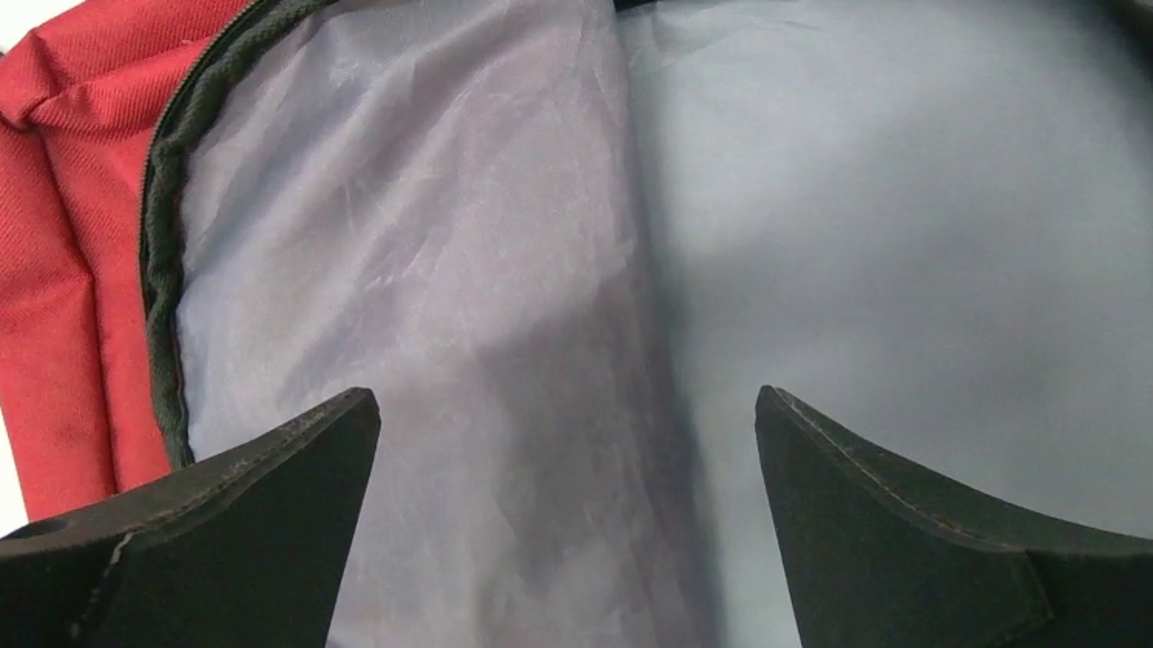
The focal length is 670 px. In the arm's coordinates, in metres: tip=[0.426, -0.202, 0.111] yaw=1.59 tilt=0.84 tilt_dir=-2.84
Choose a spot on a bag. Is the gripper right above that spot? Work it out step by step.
Bag: pixel (45, 247)
Going straight down, the gripper lands at: (617, 370)
Gap right in the image ≈ -0.210 m
Gap up in the image ≈ 0.037 m
Image right, in the arm's axes = (cos(yaw), sin(yaw)) = (cos(1.59), sin(1.59)) = (-0.019, 1.000)
Image up, in the arm's axes = (-sin(yaw), cos(yaw)) = (-1.000, -0.019)
Move = gap right × image right + gap up × image up = -0.210 × (-0.019, 1.000) + 0.037 × (-1.000, -0.019) = (-0.033, -0.211) m
New position = tip + move = (0.426, -0.202) + (-0.033, -0.211) = (0.393, -0.413) m
Length of the move = √((-0.033)² + (-0.211)²) = 0.214 m
Lined up (within 0.02 m)? 0.214 ≥ 0.02, so no
